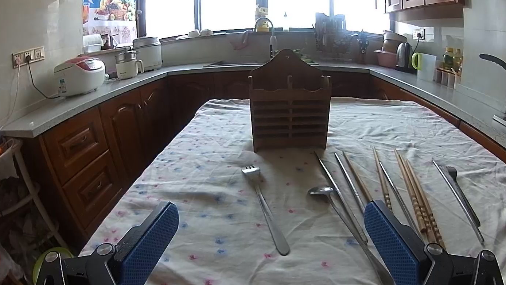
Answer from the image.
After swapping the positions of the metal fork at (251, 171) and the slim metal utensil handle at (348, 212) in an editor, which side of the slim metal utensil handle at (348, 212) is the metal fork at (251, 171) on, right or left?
right
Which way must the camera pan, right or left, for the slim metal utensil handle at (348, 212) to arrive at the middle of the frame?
right
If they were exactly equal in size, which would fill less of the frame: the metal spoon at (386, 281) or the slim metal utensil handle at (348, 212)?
the slim metal utensil handle
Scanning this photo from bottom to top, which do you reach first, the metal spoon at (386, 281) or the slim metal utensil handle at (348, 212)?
the metal spoon
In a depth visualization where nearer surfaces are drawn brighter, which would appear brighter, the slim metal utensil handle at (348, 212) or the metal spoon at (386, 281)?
the metal spoon
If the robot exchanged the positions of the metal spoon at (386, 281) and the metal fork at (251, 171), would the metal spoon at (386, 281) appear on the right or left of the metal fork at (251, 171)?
left
